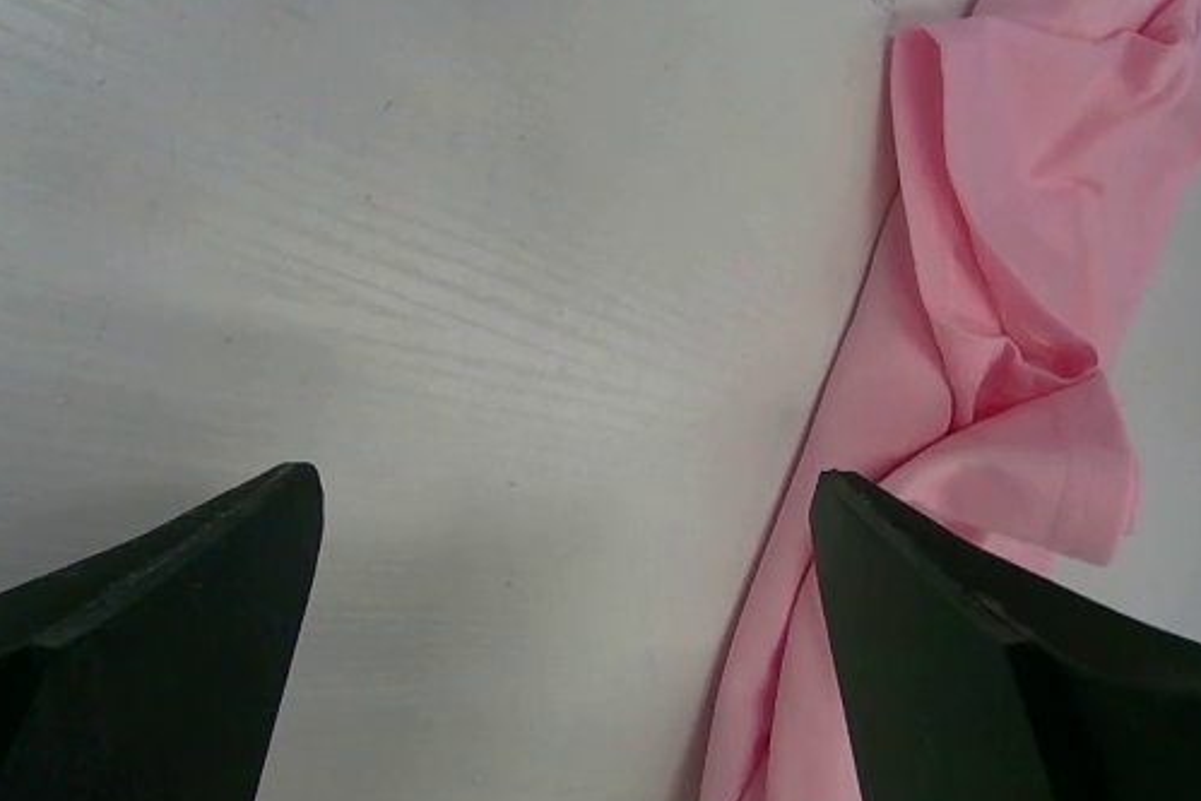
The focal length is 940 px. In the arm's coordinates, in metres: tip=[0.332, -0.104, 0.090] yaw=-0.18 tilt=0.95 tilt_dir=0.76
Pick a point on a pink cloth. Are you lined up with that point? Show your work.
Pink cloth: at (1057, 114)
Spot straight below the gripper: (358, 413)
Error right in the picture ≈ 0.244 m
Error up in the picture ≈ 0.078 m
Picture right, in the arm's axes = (cos(yaw), sin(yaw)) = (cos(-0.18), sin(-0.18)) = (0.984, -0.179)
Picture up, in the arm's axes = (-sin(yaw), cos(yaw)) = (0.179, 0.984)
Move = error right × picture right + error up × picture up = 0.244 × (0.984, -0.179) + 0.078 × (0.179, 0.984) = (0.254, 0.033) m
Goal = tip + move = (0.332, -0.104) + (0.254, 0.033) = (0.586, -0.071) m
Distance to move = √(0.254² + 0.033²) = 0.256 m
Lined up (within 0.02 m)? 0.256 ≥ 0.02, so no
